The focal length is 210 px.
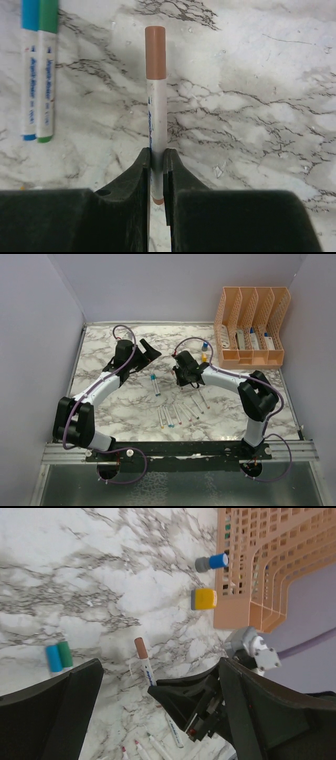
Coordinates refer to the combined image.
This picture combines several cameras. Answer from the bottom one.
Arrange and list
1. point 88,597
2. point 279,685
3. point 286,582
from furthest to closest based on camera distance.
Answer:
point 286,582, point 88,597, point 279,685

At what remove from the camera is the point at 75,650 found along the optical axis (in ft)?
0.858

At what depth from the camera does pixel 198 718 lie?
0.821ft

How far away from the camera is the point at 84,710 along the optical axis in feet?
0.382

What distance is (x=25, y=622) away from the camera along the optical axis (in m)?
0.220

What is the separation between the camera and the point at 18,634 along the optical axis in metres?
0.216

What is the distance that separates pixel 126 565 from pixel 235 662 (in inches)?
9.75

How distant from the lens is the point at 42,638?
233 mm

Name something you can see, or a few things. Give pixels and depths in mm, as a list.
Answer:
- blue bottle [213,562]: 419 mm
- orange bottle [204,598]: 417 mm

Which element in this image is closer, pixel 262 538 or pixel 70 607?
pixel 70 607

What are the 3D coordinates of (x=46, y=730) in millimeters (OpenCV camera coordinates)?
(-49, 37, 81)

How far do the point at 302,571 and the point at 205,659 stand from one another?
0.452 meters

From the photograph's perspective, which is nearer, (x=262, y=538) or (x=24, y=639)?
(x=24, y=639)

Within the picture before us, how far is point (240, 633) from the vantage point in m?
0.213

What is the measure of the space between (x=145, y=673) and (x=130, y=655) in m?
0.041

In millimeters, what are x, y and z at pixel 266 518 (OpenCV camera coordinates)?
(206, -251, 432)

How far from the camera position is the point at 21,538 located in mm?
214

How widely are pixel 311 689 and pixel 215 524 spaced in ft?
1.929
